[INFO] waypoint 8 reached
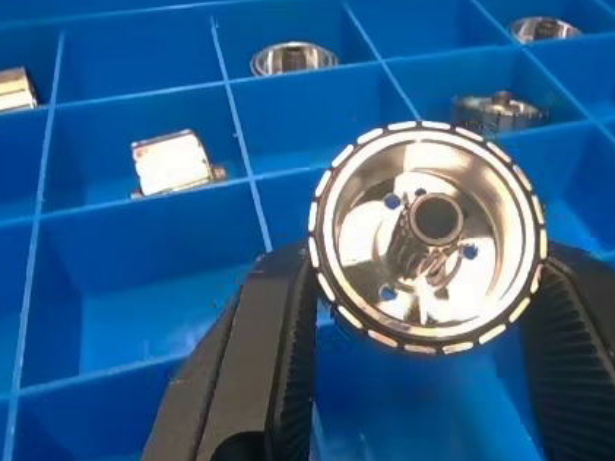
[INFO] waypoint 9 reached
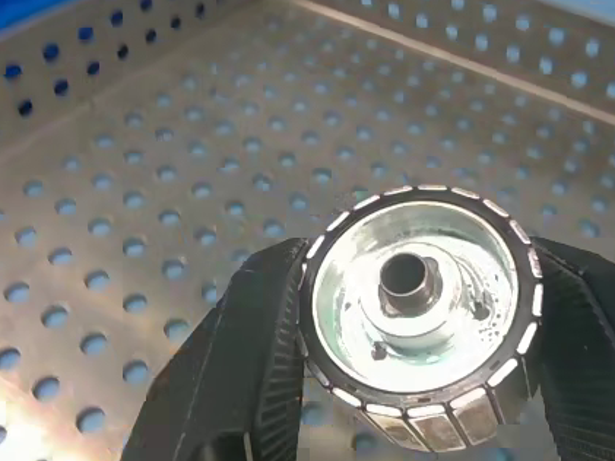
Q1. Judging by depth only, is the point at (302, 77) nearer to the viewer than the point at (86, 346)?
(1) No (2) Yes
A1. (1) No

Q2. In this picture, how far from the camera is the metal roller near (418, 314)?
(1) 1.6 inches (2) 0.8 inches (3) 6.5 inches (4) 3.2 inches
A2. (4) 3.2 inches

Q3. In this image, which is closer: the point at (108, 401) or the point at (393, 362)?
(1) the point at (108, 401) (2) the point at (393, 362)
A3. (2) the point at (393, 362)

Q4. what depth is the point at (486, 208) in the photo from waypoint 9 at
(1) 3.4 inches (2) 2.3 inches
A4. (1) 3.4 inches

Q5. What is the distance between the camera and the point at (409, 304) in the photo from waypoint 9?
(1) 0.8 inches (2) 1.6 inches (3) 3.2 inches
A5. (3) 3.2 inches

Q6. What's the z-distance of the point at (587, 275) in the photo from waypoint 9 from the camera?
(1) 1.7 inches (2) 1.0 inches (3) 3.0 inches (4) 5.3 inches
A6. (3) 3.0 inches

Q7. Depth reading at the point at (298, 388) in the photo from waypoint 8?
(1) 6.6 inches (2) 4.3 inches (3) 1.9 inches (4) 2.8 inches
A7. (4) 2.8 inches

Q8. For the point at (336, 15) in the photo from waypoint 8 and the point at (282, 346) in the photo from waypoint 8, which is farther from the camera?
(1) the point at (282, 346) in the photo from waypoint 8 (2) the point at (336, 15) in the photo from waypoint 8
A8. (2) the point at (336, 15) in the photo from waypoint 8

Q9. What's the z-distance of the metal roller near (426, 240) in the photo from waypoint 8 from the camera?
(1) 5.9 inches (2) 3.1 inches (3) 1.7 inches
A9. (2) 3.1 inches

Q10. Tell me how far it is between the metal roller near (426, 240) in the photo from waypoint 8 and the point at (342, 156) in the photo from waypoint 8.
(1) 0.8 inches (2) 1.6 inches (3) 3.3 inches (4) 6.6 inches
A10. (1) 0.8 inches

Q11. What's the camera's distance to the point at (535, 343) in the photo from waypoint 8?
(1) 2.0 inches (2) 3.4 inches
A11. (2) 3.4 inches

